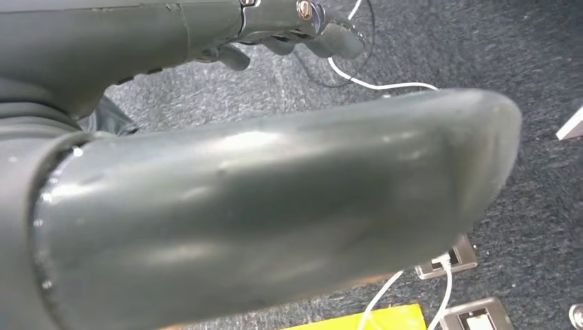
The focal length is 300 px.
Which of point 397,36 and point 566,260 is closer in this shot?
point 566,260

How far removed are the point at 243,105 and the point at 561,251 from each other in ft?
2.240

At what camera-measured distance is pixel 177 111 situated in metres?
0.761

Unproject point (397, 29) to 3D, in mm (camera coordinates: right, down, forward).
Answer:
(251, -317, 704)

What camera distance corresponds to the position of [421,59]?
665mm

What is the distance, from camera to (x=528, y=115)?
57.7 cm

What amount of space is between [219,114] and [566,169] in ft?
2.357

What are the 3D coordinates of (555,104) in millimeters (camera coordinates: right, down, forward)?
(517, -115, 575)

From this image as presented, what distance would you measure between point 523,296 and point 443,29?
56.4 cm

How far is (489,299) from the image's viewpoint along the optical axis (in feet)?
1.609

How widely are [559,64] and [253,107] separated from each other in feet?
2.150

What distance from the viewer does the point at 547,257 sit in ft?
1.623

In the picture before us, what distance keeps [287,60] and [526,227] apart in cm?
61.1

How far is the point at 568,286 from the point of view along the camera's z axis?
1.568 feet

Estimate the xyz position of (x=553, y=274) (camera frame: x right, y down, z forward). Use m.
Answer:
(0.432, 0.185, 0.486)

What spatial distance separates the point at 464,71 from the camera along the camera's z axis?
24.99 inches

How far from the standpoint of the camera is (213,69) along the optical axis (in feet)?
2.584

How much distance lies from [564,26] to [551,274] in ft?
1.702

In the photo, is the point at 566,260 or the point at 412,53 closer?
the point at 566,260

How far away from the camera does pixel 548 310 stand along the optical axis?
0.473 metres
